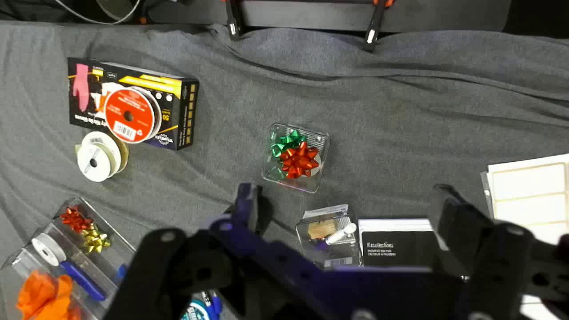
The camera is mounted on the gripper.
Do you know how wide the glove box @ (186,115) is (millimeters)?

132mm, roughly.

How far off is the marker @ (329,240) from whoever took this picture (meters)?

0.598m.

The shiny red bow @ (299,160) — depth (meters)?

The depth is 0.563m.

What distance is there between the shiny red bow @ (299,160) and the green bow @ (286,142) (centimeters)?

It's about 5.2cm.

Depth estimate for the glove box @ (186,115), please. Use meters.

Around 0.622m.

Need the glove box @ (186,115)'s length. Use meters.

Maybe 0.242m.

